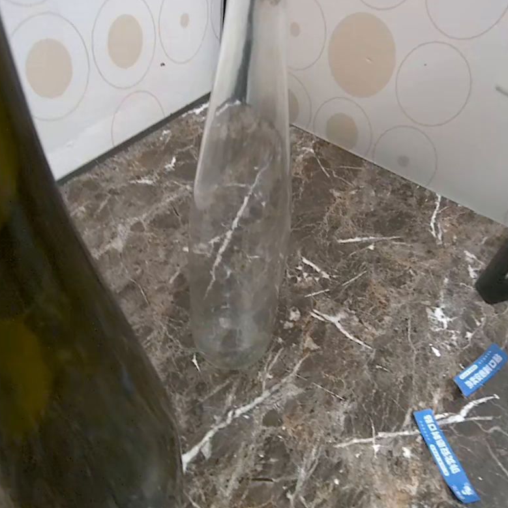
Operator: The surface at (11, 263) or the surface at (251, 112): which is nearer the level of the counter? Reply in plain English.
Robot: The one that's lower is the surface at (251, 112).
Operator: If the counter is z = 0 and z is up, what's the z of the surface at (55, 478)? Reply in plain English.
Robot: Measured up from the counter, the surface at (55, 478) is at 17.5 cm.
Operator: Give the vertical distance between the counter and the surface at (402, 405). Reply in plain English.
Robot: Measured up from the counter, the surface at (402, 405) is at 0.0 cm.
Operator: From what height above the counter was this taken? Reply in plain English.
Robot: The lens's height over the counter is 34.1 cm.
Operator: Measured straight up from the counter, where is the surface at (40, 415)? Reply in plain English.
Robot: Measured up from the counter, the surface at (40, 415) is at 20.7 cm.
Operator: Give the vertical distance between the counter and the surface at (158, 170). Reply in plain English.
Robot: Measured up from the counter, the surface at (158, 170) is at 0.0 cm.
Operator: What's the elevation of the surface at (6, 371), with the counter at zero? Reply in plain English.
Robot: Relative to the counter, the height of the surface at (6, 371) is 22.6 cm.
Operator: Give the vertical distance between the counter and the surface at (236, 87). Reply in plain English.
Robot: The surface at (236, 87) is 22.9 cm above the counter.
